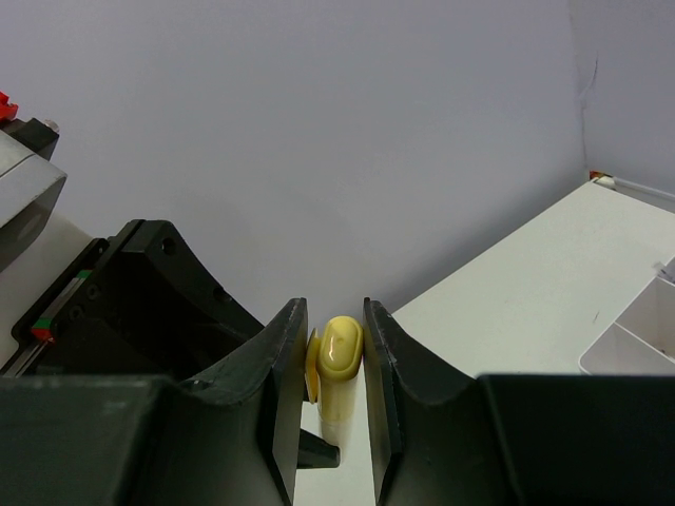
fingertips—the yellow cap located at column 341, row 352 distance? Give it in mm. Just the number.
24
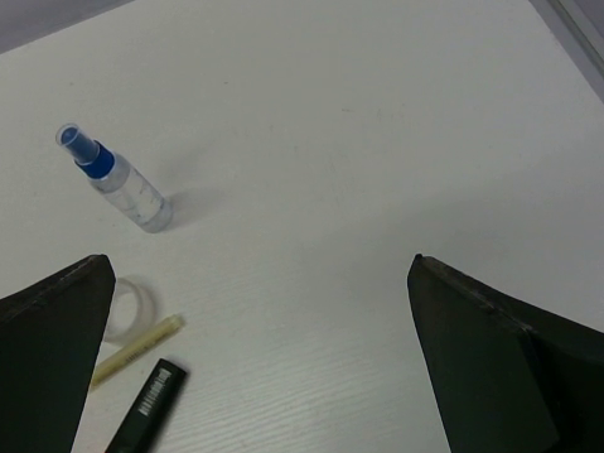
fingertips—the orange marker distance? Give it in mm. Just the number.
251
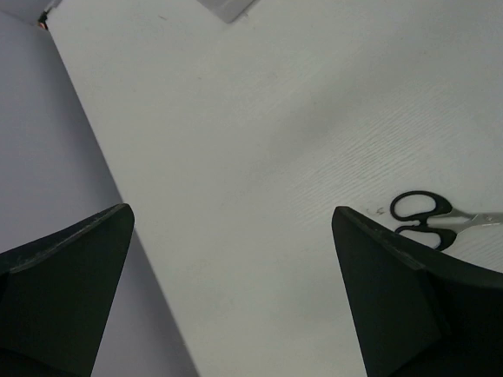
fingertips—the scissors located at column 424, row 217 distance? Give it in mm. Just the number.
243
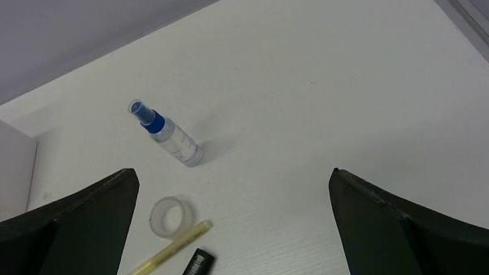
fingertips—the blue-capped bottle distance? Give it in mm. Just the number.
225
